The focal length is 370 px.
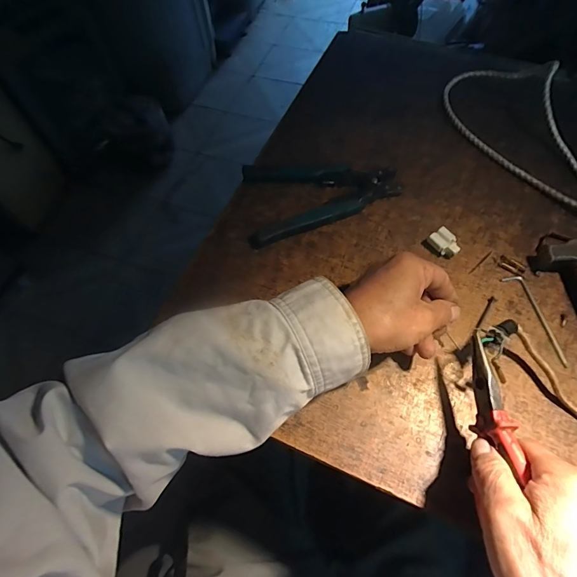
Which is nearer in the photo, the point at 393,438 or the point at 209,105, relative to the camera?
the point at 393,438

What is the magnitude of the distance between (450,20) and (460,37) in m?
0.083

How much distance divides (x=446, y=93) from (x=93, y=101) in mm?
1178

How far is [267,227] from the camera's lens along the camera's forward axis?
404 mm

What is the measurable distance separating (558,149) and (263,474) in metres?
0.602

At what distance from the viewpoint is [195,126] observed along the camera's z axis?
1446 mm

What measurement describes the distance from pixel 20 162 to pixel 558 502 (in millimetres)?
1407

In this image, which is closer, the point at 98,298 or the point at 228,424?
the point at 228,424

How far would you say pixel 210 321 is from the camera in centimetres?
27.3

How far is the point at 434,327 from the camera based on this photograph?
289 millimetres

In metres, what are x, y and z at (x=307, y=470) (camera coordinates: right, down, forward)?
(0.030, 0.287, 0.582)

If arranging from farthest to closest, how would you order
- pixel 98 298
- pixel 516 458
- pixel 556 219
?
pixel 98 298 > pixel 556 219 > pixel 516 458

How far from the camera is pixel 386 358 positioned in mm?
342

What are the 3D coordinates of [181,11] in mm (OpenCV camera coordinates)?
(-398, -1028, 1371)

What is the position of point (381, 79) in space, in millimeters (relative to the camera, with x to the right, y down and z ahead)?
(132, -298, 525)

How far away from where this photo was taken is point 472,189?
1.421ft

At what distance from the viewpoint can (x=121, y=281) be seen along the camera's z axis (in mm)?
1286

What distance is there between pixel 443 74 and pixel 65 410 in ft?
2.020

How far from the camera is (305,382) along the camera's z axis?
0.271m

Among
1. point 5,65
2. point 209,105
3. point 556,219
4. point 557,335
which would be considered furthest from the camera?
point 209,105

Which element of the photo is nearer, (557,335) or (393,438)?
(393,438)

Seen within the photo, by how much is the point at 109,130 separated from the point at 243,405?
133.9 cm

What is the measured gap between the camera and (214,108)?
1597mm
